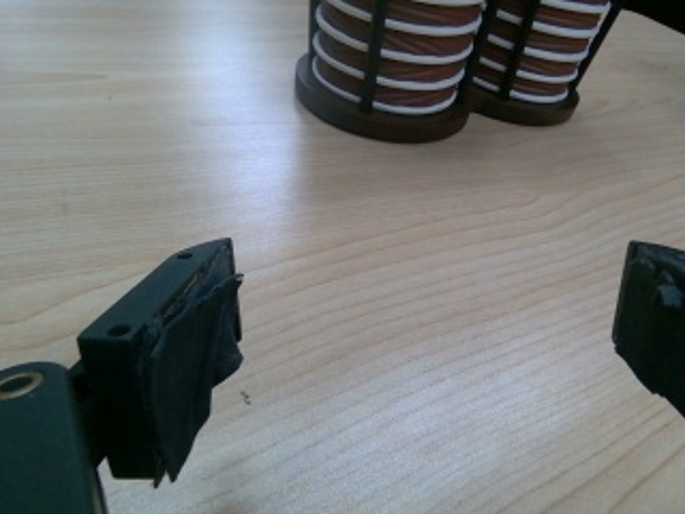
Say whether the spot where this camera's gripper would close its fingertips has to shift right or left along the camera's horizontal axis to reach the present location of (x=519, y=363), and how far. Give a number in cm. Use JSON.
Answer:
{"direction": "right", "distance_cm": 4.0}

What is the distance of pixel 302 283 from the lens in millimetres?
167

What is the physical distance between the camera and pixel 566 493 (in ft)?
0.40

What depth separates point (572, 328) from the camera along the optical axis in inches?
6.56

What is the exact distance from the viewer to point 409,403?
13.7cm

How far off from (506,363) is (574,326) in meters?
0.04

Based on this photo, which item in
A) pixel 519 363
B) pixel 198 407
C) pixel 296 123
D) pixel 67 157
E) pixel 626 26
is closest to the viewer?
pixel 198 407

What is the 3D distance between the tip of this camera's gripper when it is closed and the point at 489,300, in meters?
0.07

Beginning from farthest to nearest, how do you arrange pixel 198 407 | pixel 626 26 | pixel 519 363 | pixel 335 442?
1. pixel 626 26
2. pixel 519 363
3. pixel 335 442
4. pixel 198 407

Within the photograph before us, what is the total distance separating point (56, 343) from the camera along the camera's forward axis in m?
0.14

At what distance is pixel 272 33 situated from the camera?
34.1 centimetres

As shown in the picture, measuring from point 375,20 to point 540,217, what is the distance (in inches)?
4.77

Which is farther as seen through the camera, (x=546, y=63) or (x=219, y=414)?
(x=546, y=63)

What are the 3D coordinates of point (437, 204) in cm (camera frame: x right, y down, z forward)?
(4.5, -2.4, 21.3)

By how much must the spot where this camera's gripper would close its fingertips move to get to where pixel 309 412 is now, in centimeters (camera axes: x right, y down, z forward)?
(-2.9, 3.7, 2.1)

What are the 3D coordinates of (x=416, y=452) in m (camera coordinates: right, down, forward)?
(0.021, 0.054, 0.126)

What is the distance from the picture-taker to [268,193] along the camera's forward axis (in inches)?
7.94

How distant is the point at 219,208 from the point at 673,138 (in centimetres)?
31.8

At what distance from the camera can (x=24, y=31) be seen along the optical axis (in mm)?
283

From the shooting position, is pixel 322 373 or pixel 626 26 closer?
pixel 322 373

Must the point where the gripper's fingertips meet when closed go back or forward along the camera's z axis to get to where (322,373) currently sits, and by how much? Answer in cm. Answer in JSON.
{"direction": "forward", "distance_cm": 3.0}

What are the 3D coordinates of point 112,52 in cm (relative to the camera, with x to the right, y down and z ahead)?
(-13.4, -12.0, 28.0)

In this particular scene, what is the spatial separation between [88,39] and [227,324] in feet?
0.90

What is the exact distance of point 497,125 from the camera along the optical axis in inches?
11.13

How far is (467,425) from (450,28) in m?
0.18

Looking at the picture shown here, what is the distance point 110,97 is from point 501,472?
244 mm

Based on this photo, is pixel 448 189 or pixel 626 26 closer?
pixel 448 189
